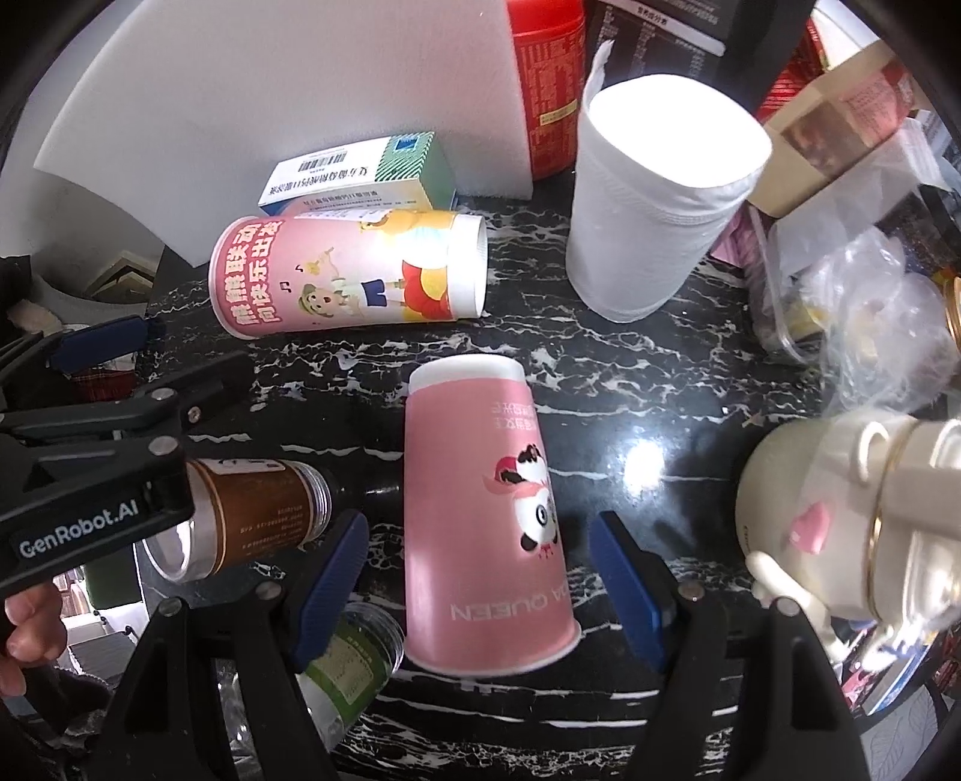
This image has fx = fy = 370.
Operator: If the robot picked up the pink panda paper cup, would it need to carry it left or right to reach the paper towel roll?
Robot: Right.
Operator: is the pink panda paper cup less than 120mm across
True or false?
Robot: True.
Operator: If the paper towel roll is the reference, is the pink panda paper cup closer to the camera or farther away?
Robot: Farther.
